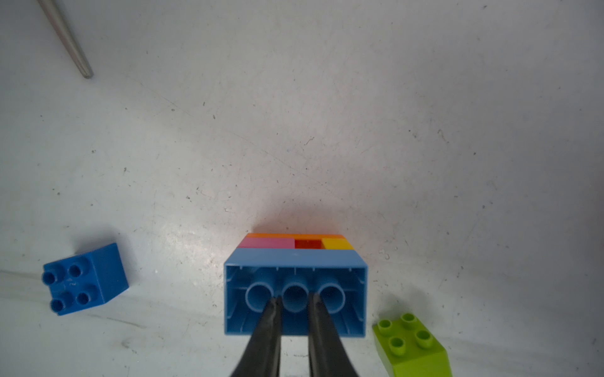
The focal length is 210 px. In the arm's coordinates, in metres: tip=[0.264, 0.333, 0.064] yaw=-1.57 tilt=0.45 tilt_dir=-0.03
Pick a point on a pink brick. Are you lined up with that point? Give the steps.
Pink brick: at (266, 243)
Where the gripper would land: (295, 307)
Offset right in the picture ≈ -0.017 m
Offset up in the picture ≈ 0.020 m
Picture right, in the arm's axes = (cos(yaw), sin(yaw)) = (cos(-1.57), sin(-1.57)) = (0.001, -1.000)
Picture up, in the arm's axes = (-sin(yaw), cos(yaw)) = (1.000, 0.001)
Move = offset right × picture right + offset up × picture up = -0.017 × (0.001, -1.000) + 0.020 × (1.000, 0.001) = (0.020, 0.017) m
New position = tip + move = (0.264, 0.333) + (0.020, 0.017) = (0.284, 0.350) m
Length of the move = √(0.020² + 0.017²) = 0.026 m
Lined up (within 0.02 m)? 0.026 ≥ 0.02, so no
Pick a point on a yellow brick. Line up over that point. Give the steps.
Yellow brick: at (337, 243)
Where the gripper would land: (295, 307)
Offset right in the picture ≈ 0.025 m
Offset up in the picture ≈ 0.020 m
Picture right, in the arm's axes = (cos(yaw), sin(yaw)) = (cos(-1.57), sin(-1.57)) = (0.001, -1.000)
Picture up, in the arm's axes = (-sin(yaw), cos(yaw)) = (1.000, 0.001)
Move = offset right × picture right + offset up × picture up = 0.025 × (0.001, -1.000) + 0.020 × (1.000, 0.001) = (0.020, -0.025) m
New position = tip + move = (0.264, 0.333) + (0.020, -0.025) = (0.284, 0.308) m
Length of the move = √(0.020² + (-0.025)²) = 0.032 m
Lined up to begin with (within 0.02 m)? 0.032 ≥ 0.02, so no
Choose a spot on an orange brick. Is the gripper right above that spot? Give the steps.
Orange brick: at (294, 236)
Where the gripper would land: (295, 307)
Offset right in the picture ≈ 0.000 m
Offset up in the picture ≈ 0.021 m
Picture right, in the arm's axes = (cos(yaw), sin(yaw)) = (cos(-1.57), sin(-1.57)) = (0.001, -1.000)
Picture up, in the arm's axes = (-sin(yaw), cos(yaw)) = (1.000, 0.001)
Move = offset right × picture right + offset up × picture up = 0.000 × (0.001, -1.000) + 0.021 × (1.000, 0.001) = (0.021, 0.000) m
New position = tip + move = (0.264, 0.333) + (0.021, 0.000) = (0.285, 0.333) m
Length of the move = √(0.021² + 0.000²) = 0.021 m
Lined up (within 0.02 m)? 0.021 ≥ 0.02, so no
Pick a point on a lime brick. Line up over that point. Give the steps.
Lime brick: at (411, 346)
Where the gripper would land: (295, 307)
Offset right in the picture ≈ 0.070 m
Offset up in the picture ≈ -0.037 m
Picture right, in the arm's axes = (cos(yaw), sin(yaw)) = (cos(-1.57), sin(-1.57)) = (0.001, -1.000)
Picture up, in the arm's axes = (-sin(yaw), cos(yaw)) = (1.000, 0.001)
Move = offset right × picture right + offset up × picture up = 0.070 × (0.001, -1.000) + (-0.037) × (1.000, 0.001) = (-0.037, -0.070) m
New position = tip + move = (0.264, 0.333) + (-0.037, -0.070) = (0.227, 0.263) m
Length of the move = √((-0.037)² + (-0.070)²) = 0.079 m
Lined up to begin with (within 0.02 m)? 0.079 ≥ 0.02, so no
